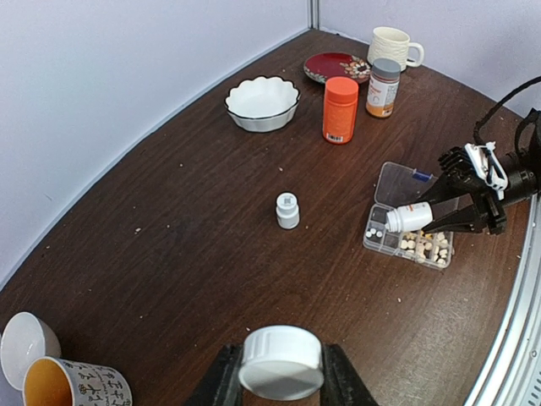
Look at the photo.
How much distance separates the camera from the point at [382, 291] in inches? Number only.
13.4
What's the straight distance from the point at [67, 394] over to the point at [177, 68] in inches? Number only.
24.3
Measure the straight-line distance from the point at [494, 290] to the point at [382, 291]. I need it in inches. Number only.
7.0
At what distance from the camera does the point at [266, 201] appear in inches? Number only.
16.8
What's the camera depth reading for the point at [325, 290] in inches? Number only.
13.7
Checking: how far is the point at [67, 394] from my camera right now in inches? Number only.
9.6
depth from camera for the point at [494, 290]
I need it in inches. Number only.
12.5
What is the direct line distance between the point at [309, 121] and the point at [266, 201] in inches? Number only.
7.6
